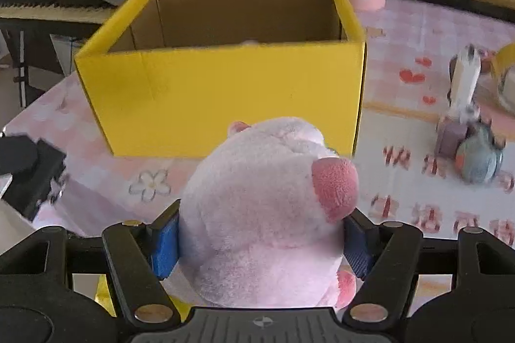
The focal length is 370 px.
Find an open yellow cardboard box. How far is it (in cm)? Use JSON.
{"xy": [225, 99], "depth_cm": 29.5}
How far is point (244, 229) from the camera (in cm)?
10.5
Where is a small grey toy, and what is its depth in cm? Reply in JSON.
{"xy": [480, 158], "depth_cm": 27.3}
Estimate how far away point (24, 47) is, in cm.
116.1
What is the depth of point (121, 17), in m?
0.351
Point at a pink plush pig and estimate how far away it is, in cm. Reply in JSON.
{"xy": [269, 211], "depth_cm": 10.5}
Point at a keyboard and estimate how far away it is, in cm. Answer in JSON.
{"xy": [38, 6], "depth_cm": 76.5}
